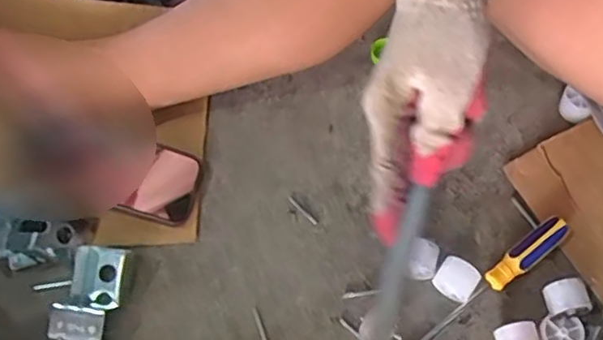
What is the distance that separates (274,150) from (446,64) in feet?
0.963

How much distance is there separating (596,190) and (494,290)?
14.0 centimetres

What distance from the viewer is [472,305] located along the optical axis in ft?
1.706

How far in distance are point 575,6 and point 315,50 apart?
0.237 m

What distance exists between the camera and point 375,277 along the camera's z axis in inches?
21.43

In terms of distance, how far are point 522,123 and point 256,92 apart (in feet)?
0.894

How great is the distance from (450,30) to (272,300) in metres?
0.293

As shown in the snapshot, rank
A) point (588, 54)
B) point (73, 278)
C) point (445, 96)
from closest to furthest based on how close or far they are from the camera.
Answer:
point (445, 96)
point (588, 54)
point (73, 278)

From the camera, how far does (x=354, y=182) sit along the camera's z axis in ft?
1.941

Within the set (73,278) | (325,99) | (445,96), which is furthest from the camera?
(325,99)

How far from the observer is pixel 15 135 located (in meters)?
0.626

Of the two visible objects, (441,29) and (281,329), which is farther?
(281,329)

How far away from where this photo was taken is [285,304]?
1.797 feet

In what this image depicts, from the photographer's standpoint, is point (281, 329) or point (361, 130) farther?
point (361, 130)

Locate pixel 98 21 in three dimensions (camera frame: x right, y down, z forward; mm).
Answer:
(-191, -141, 641)

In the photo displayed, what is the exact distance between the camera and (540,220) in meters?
0.552

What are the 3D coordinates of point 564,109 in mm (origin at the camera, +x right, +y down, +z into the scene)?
(259, -60, 593)

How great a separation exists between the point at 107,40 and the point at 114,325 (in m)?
0.267

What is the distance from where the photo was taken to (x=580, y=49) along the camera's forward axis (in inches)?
20.38

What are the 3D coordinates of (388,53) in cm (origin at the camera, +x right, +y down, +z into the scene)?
(5.5, -7.1, 38.8)

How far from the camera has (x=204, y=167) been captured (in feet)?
2.038

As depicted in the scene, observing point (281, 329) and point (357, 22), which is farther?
point (357, 22)

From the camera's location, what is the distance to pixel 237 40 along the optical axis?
61.0cm
